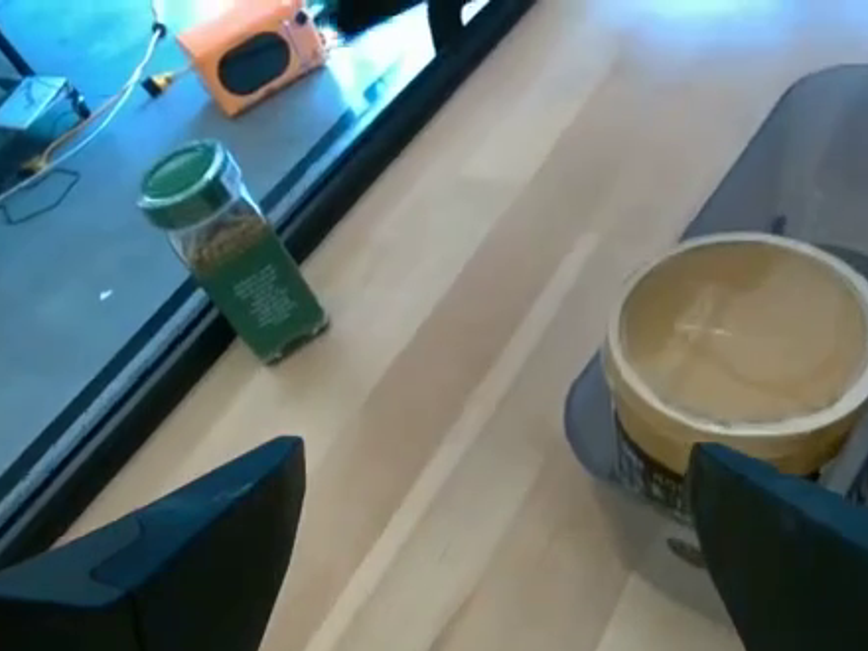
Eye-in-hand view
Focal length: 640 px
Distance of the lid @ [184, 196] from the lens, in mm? 254
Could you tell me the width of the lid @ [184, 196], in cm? 4
